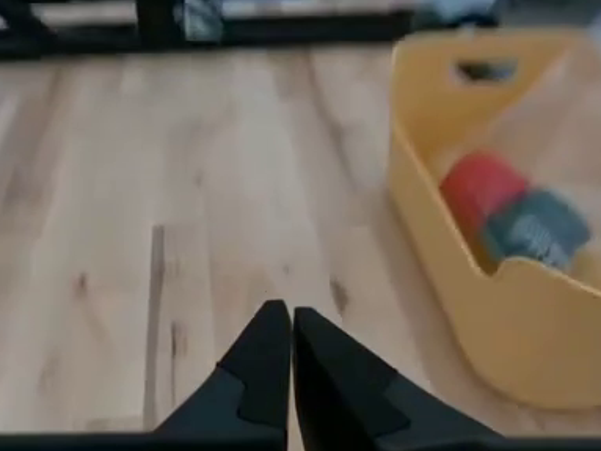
Operator: Find the depth of the bin seen at <556, 344>.
[A] 25.9 cm [B] 13.4 cm [C] 7.0 cm
Robot: [A] 25.9 cm
Operator: What's nearer the camera in this picture, the spot at <218, 151> or the rolls seen at <507, 209>?
[A] the rolls seen at <507, 209> [B] the spot at <218, 151>
Robot: [A] the rolls seen at <507, 209>
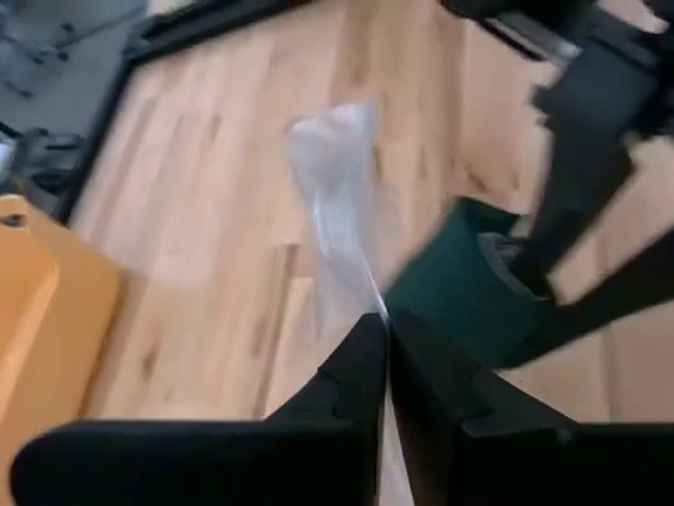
Operator: Find the depth of the spot at <368, 34>.
[A] 48.3 cm [B] 18.3 cm [C] 29.7 cm [D] 78.6 cm
Robot: [A] 48.3 cm
Operator: What's nearer the camera in this picture, the spot at <597, 80> or the spot at <413, 21>?
[A] the spot at <597, 80> [B] the spot at <413, 21>
Robot: [A] the spot at <597, 80>
